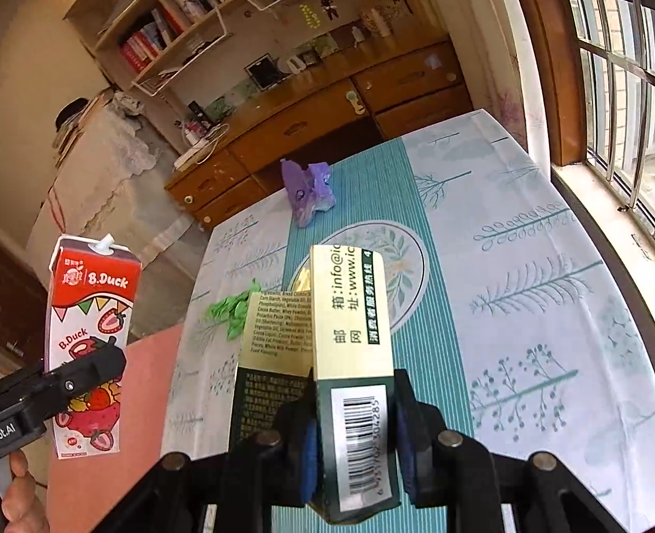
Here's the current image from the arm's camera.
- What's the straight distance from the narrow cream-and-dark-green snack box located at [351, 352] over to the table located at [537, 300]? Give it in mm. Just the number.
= 261
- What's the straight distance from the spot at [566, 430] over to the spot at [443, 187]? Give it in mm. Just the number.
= 350
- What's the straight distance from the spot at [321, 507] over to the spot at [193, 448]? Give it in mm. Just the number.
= 400
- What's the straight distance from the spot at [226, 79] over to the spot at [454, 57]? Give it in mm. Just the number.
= 1011
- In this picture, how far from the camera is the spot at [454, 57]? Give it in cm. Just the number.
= 77.5
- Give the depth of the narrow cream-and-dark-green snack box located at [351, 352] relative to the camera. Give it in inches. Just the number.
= 3.7
